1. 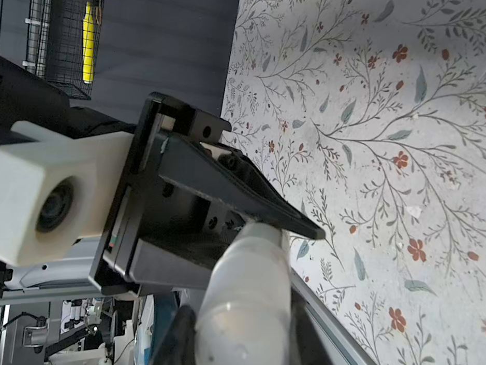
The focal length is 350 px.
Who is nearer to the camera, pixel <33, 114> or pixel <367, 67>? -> pixel <33, 114>
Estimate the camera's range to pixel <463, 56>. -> 26.7 cm
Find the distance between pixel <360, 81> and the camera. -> 37.1 cm
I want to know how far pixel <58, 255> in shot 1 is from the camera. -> 12.8 cm
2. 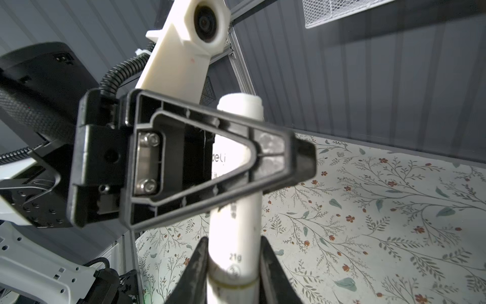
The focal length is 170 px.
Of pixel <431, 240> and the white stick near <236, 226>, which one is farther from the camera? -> pixel <431, 240>
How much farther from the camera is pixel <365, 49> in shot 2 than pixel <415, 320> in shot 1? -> 10.3 cm
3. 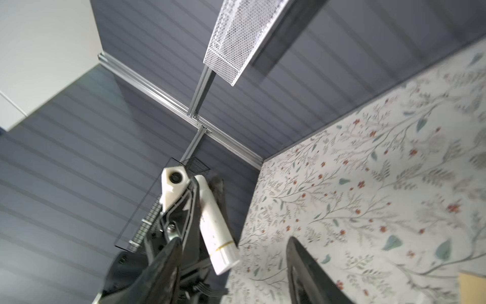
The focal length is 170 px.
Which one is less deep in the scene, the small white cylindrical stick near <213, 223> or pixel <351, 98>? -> the small white cylindrical stick near <213, 223>
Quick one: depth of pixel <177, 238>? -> 9.0 cm
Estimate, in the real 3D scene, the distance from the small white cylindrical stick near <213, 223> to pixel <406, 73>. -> 58.9 cm
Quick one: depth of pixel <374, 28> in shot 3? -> 39.3 cm
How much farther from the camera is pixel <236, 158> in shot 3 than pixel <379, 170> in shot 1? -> 61.0 cm
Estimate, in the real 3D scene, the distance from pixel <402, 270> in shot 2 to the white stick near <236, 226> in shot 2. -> 39.4 cm
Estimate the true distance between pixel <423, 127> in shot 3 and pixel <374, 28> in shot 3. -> 23.3 cm
